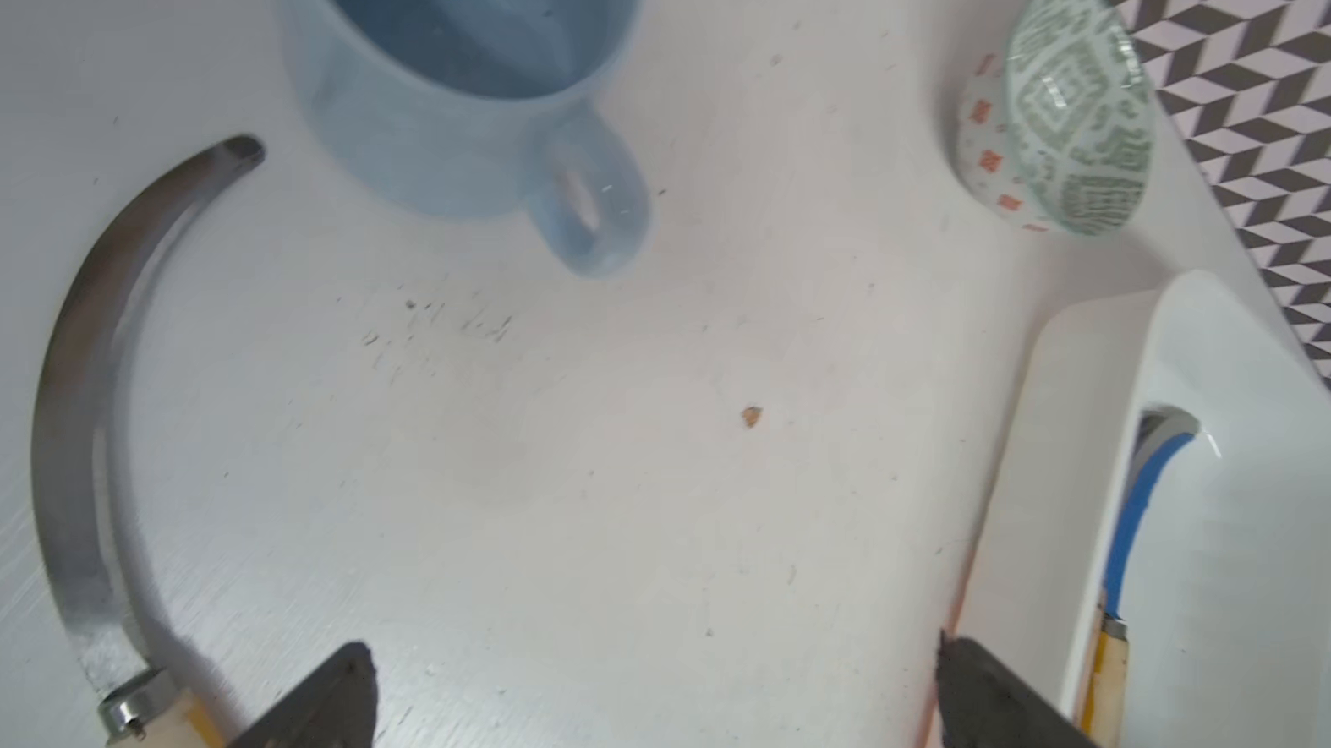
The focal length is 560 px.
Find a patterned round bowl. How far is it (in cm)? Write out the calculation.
Position in the image: (1056, 122)
Endpoints: (963, 97), (1152, 117)
Span in the image = √((1152 - 963)² + (117 - 97)²) = 190 px
Physical span ≈ 9.8 cm
Distance = focal length · physical span / span in the image = 560 · 9.8 / 190 = 28.9 cm
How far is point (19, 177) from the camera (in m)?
0.177
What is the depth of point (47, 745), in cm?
17.2
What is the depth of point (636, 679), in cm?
24.5
